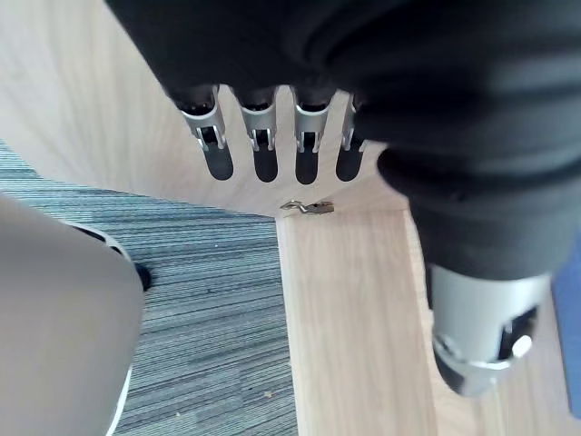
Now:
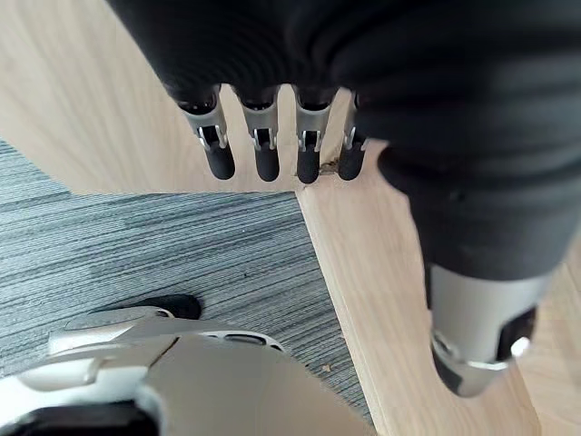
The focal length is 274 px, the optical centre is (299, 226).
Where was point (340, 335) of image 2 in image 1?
[288, 363]
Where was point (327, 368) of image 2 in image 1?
[268, 393]
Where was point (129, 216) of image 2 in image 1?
[98, 209]
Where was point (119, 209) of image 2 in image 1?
[89, 199]
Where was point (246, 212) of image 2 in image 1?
[223, 226]
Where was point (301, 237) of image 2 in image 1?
[272, 261]
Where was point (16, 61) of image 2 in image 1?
[31, 77]
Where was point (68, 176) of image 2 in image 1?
[45, 165]
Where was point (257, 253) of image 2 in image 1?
[225, 270]
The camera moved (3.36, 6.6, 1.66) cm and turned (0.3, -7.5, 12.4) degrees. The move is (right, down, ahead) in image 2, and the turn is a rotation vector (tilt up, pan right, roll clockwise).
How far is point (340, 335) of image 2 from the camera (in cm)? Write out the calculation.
Match in image 1: (288, 363)
Lens distortion: small
Without the rotation = (288, 363) rotated by (-0.3, 7.5, -12.4) degrees = (354, 361)
Parallax in y = 361 - 335 = 26 px
Pixels from centre = 361 - 226 = 135 px
Depth = (focal length · move down - pixels from centre · move ahead) / parallax = (274 · 6.6 - 135 · 1.66) / 26 = (1808.4 - 224.1) / 26 = 1584.3 / 26 = 60.9 cm
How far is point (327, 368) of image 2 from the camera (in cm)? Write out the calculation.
Match in image 1: (268, 393)
Lens distortion: small
Without the rotation = (268, 393) rotated by (-0.3, 7.5, -12.4) degrees = (341, 394)
Parallax in y = 394 - 368 = 26 px
Pixels from centre = 394 - 226 = 168 px
Depth = (focal length · move down - pixels from centre · move ahead) / parallax = (274 · 6.6 - 168 · 1.66) / 26 = (1808.4 - 278.88) / 26 = 1529.52 / 26 = 58.8 cm
